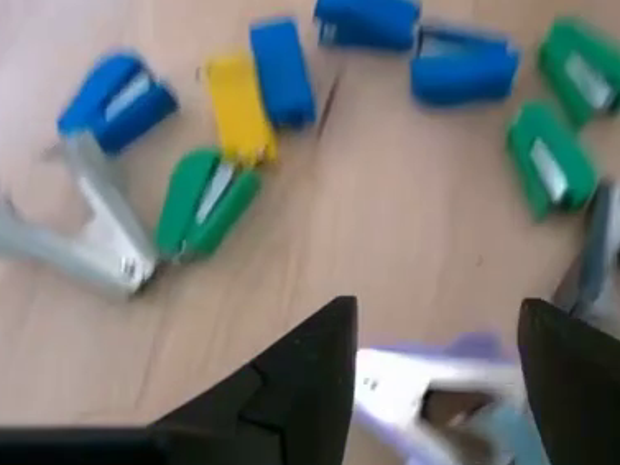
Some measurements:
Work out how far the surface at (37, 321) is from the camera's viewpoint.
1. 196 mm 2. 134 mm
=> 1. 196 mm
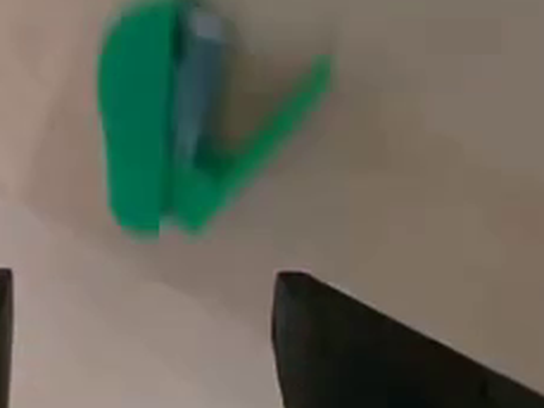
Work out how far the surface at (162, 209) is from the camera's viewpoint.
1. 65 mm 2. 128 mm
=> 2. 128 mm
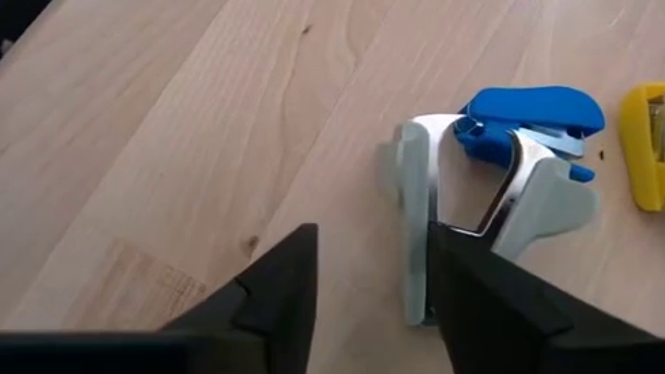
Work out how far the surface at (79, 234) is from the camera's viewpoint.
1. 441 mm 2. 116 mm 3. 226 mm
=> 2. 116 mm
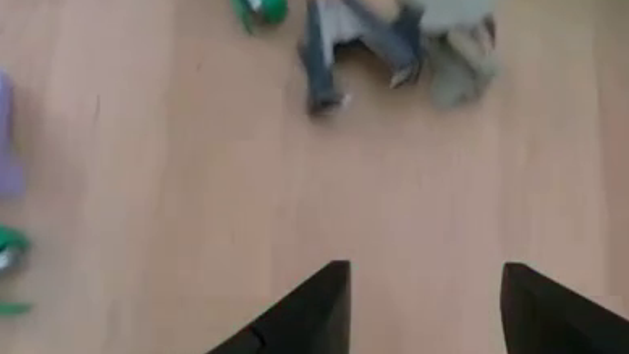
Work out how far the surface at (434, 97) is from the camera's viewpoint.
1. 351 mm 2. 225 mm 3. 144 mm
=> 2. 225 mm
